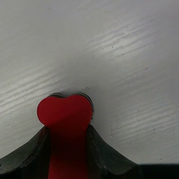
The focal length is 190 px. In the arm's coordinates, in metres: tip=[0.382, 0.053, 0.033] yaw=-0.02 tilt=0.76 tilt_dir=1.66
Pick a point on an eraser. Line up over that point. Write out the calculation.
Eraser: pixel (65, 119)
Spot straight below the gripper: (69, 130)
Gap right in the picture ≈ 0.001 m
Gap up in the picture ≈ 0.012 m
Picture right, in the arm's axes = (cos(yaw), sin(yaw)) = (cos(-0.02), sin(-0.02)) = (1.000, -0.020)
Picture up, in the arm's axes = (-sin(yaw), cos(yaw)) = (0.020, 1.000)
Move = gap right × picture right + gap up × picture up = 0.001 × (1.000, -0.020) + 0.012 × (0.020, 1.000) = (0.001, 0.012) m
Goal = tip + move = (0.382, 0.053) + (0.001, 0.012) = (0.383, 0.065) m
Distance to move = √(0.001² + 0.012²) = 0.012 m
Lined up to begin with (within 0.02 m)? 0.012 < 0.02, so yes
